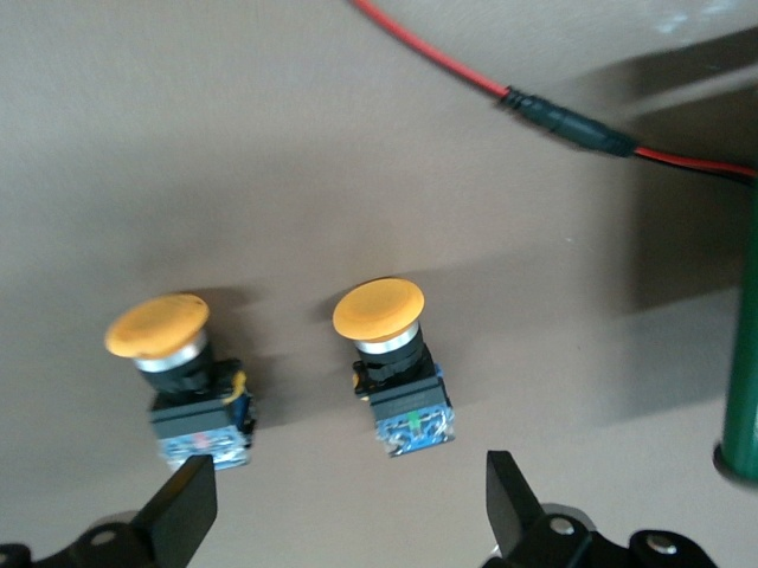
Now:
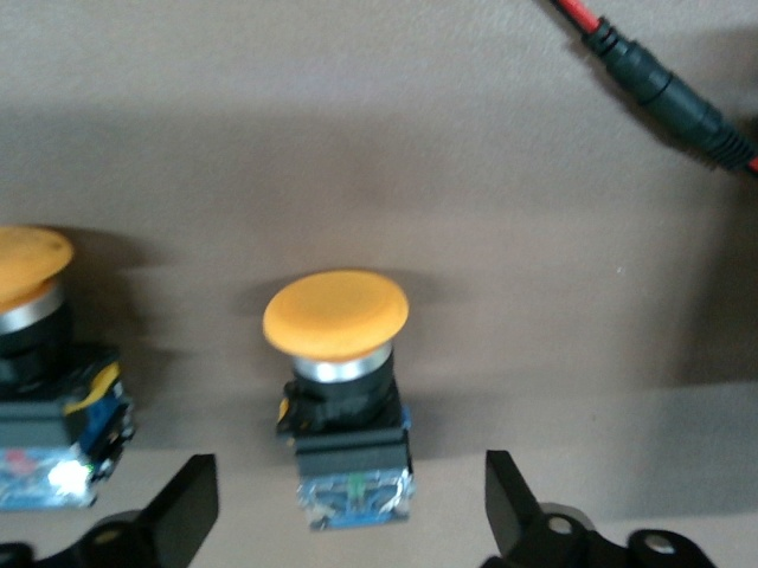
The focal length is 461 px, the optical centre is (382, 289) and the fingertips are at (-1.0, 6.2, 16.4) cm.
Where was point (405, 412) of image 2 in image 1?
[437, 366]
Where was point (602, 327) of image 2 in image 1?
[567, 281]
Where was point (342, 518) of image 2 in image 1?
[410, 445]
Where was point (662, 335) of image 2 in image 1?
[614, 278]
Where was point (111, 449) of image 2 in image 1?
[250, 427]
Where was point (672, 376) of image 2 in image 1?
[630, 306]
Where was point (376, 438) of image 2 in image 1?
[421, 385]
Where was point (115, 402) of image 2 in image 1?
[245, 397]
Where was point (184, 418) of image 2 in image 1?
[288, 400]
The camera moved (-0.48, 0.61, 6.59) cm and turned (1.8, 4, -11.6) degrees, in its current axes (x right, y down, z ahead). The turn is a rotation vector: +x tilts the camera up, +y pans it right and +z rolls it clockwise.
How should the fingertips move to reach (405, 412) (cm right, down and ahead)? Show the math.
In image 1: (437, 366)
Lens distortion: small
Without the rotation = (437, 366) rotated by (-1.8, -4, 11.6) degrees = (387, 387)
Disparity in y = 387 - 412 = -25 px
Pixels from centre = 387 - 289 = 98 px
Depth = (focal length × move down - pixels from centre × move ahead) / disparity = (461 × 0.61 - 98 × 6.59) / (-25) = (281.21 - 645.82) / (-25) = -364.61 / (-25) = 14.6 cm
Right of the camera = (x - centre x) × depth / focal length = (405 - 382) × 14.6 / 461 = 0.7 cm
Down from the camera = (y - centre y) × depth / focal length = (412 - 289) × 14.6 / 461 = 3.9 cm
From the fingertips = (right, down, depth) - fingertips = (0.7, 3.9, 14.6) - (-1.0, 6.2, 16.4) = (1.7, -2.3, -1.8) cm
Would closing now pinch that exact spot? no
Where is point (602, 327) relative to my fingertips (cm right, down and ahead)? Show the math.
In image 1: (567, 281)
Lens distortion: small
Without the rotation = (567, 281) rotated by (-1.8, -4, 11.6) degrees = (527, 329)
Disparity in x = 527 - 602 = -75 px
Pixels from centre = 527 - 382 = 145 px
Depth = (focal length × move right - pixels from centre × move ahead) / disparity = (461 × (-0.48) - 145 × 6.59) / (-75) = (-221.28 - 955.55) / (-75) = -1176.83 / (-75) = 15.7 cm
Right of the camera = (x - centre x) × depth / focal length = (602 - 382) × 15.7 / 461 = 7.5 cm
Down from the camera = (y - centre y) × depth / focal length = (327 - 289) × 15.7 / 461 = 1.3 cm
From the fingertips = (right, down, depth) - fingertips = (7.5, 1.3, 15.7) - (-1.0, 6.2, 16.4) = (8.5, -4.9, -0.7) cm
Would closing now pinch that exact spot? no
